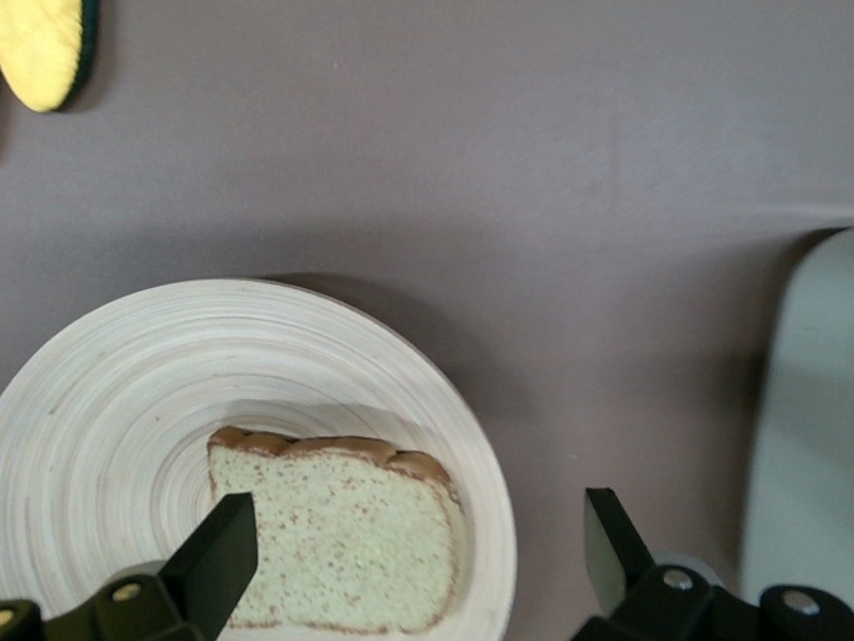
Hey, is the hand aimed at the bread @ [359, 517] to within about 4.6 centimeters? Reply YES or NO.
NO
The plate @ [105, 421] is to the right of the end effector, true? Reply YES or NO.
NO
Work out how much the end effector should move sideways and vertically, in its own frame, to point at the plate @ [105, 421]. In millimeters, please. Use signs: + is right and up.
[-175, -21]
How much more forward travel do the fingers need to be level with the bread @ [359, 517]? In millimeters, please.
117
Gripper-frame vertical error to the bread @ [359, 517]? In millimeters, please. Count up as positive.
-68
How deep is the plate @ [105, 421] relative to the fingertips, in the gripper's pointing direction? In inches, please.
5.1
